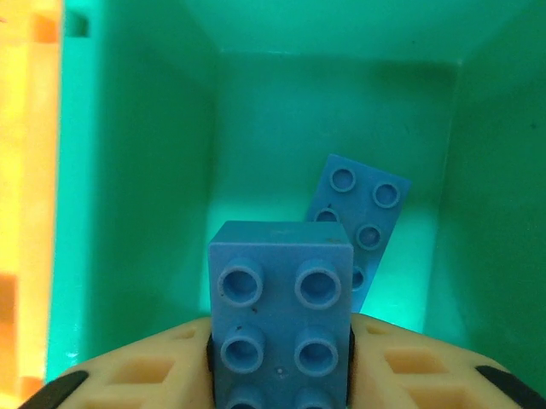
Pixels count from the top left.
**Question:** Based on the hand-eye camera, up or down to aim at the blue brick seen at column 281, row 316?
**Answer:** up

**Question:** What's the camera depth reading for the blue brick seen at column 281, row 316 in centimeters?
**Answer:** 7.4

